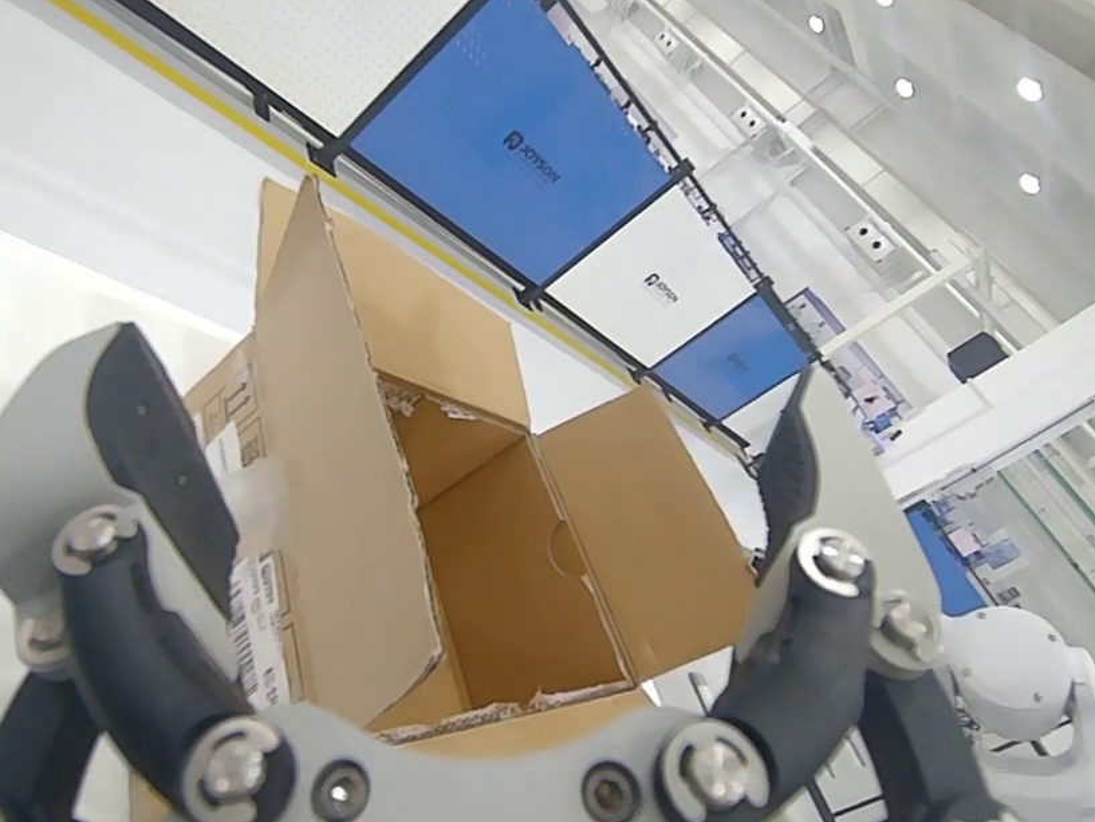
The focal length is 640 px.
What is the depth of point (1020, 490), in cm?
717.5
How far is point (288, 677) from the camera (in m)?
0.286
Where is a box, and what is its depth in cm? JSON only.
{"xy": [464, 575], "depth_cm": 60.9}
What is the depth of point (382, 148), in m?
2.784
